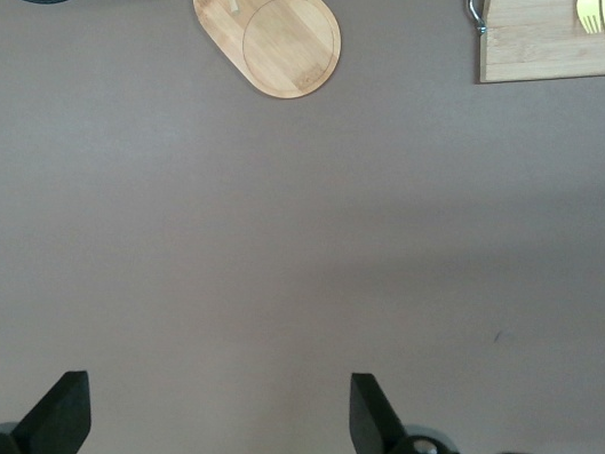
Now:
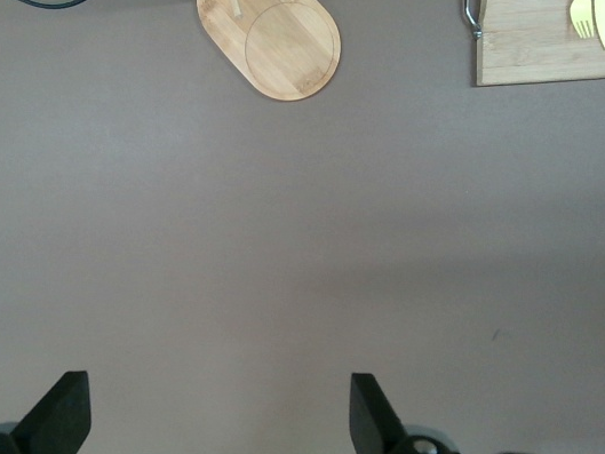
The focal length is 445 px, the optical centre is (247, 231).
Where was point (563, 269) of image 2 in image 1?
[567, 269]
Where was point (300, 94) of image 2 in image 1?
[299, 91]
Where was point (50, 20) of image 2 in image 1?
[42, 15]
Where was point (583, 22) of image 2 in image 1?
[590, 17]
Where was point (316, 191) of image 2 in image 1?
[315, 191]
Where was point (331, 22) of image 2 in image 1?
[331, 17]
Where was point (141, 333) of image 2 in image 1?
[137, 335]
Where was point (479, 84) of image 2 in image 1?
[483, 81]
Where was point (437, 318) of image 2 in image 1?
[438, 319]
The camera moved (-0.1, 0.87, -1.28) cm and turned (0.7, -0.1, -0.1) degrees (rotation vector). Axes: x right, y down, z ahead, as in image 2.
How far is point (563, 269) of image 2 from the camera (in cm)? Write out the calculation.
In image 1: (567, 269)
Lens distortion: small
Without the rotation = (567, 269) rotated by (-0.7, 0.1, 0.1) degrees = (568, 275)
Shift in y = 275 - 269 = 6 px, too small to triangulate
Depth by eye: about 63.3 cm
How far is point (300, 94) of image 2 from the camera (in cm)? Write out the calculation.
In image 1: (299, 91)
Lens distortion: small
Without the rotation = (299, 91) rotated by (-0.7, 0.1, 0.1) degrees = (300, 97)
Shift in y = 97 - 94 = 3 px, too small to triangulate
Depth by eye: about 60.6 cm
